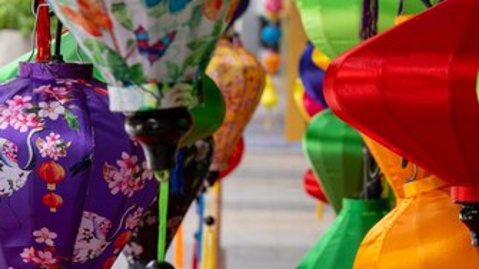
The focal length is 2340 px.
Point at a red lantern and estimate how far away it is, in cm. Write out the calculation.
Position in the image: (439, 93)
Edge pixels: (428, 10), (476, 245)
Size in pixels = √((476 - 428)² + (245 - 10)²) = 240 px
Actual size ≈ 27.1 cm
Depth = focal length · actual size / size in pixels = 2340 · 27.1 / 240 = 264.2 cm
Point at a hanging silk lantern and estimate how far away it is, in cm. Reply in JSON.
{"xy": [35, 209], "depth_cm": 291.9}
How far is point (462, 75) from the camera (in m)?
2.60
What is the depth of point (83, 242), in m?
2.97
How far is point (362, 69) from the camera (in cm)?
267.5
